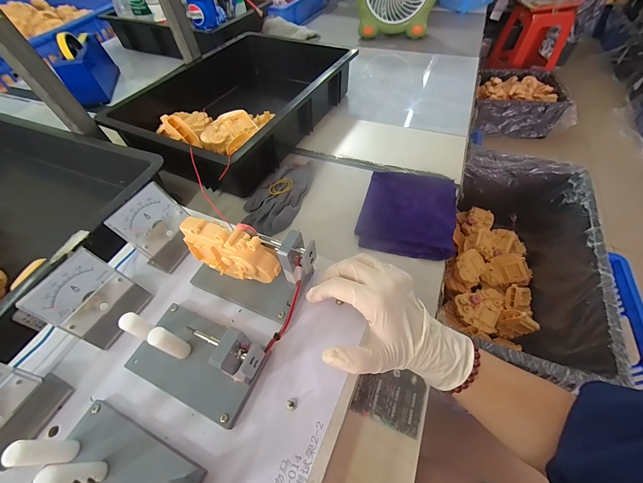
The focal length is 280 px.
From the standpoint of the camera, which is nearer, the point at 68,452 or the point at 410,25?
the point at 68,452

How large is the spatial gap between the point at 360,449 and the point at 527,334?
0.542 metres

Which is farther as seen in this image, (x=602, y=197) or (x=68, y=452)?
(x=602, y=197)

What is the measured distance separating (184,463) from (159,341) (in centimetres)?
9.5

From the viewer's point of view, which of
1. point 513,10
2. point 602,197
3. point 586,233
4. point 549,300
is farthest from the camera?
point 513,10

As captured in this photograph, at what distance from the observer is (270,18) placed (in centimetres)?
88.3

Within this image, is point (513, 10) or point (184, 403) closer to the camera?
point (184, 403)

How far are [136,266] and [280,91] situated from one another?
1.829 feet

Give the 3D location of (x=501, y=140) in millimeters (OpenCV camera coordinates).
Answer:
(1077, -602, 1688)

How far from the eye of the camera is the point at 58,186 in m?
0.537

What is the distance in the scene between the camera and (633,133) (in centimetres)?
159.3

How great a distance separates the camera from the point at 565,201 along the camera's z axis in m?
0.645

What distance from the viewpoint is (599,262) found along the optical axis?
52.3cm

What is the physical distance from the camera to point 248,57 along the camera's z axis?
2.388 ft

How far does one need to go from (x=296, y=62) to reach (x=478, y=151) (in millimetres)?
515

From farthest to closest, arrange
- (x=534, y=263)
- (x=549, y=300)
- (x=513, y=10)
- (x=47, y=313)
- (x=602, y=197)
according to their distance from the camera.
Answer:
(x=513, y=10)
(x=602, y=197)
(x=534, y=263)
(x=549, y=300)
(x=47, y=313)

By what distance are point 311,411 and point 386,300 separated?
4.48 inches

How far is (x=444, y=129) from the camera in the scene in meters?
0.577

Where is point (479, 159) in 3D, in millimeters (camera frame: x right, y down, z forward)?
(405, -209, 722)

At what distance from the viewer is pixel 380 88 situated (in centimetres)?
70.5

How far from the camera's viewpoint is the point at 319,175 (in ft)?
1.634

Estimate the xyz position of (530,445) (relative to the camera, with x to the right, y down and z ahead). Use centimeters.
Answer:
(20.7, 20.2, 27.9)

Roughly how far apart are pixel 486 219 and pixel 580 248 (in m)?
0.256
